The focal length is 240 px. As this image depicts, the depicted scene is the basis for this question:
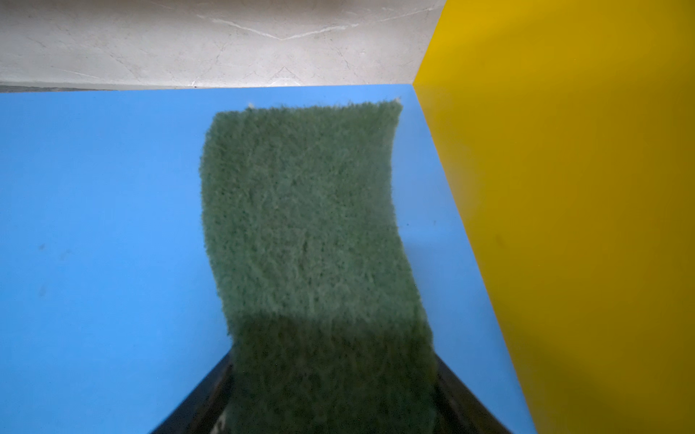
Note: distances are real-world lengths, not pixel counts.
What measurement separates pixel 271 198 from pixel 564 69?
0.105 m

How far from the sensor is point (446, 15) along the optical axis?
0.139 metres

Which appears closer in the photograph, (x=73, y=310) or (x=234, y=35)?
(x=73, y=310)

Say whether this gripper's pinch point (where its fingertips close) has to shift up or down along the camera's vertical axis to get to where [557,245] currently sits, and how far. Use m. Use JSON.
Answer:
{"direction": "up", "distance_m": 0.041}

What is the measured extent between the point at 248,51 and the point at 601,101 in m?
0.366

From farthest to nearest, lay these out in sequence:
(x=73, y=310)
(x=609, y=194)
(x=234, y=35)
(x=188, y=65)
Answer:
(x=188, y=65) > (x=234, y=35) > (x=73, y=310) > (x=609, y=194)

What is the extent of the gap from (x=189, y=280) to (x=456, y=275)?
0.429ft

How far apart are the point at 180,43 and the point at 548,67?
0.391m

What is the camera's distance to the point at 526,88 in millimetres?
95

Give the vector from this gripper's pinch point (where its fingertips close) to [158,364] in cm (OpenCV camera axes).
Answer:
(-7.3, 0.5, 0.4)

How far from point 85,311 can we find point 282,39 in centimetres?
33.2

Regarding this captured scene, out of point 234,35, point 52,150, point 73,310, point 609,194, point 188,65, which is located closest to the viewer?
point 609,194

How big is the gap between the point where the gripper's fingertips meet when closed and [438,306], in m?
0.056

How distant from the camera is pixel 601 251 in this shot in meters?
0.075

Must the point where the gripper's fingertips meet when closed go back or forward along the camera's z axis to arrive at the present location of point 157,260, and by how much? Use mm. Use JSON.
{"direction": "forward", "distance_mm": 20}

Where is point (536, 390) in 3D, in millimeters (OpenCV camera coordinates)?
(83, 67, 100)

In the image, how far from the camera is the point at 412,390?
0.067 metres

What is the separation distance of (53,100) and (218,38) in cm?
22.3

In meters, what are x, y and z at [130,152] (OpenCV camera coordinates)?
(-0.115, -0.034, 0.136)

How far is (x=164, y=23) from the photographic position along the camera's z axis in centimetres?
29.4

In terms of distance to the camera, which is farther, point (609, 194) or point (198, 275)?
point (198, 275)

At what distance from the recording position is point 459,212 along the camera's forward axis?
13.9cm

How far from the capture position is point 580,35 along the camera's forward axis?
0.247 ft

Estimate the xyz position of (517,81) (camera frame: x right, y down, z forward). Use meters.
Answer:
(0.074, -0.051, 0.098)

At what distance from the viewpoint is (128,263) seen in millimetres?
113

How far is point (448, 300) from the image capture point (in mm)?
120
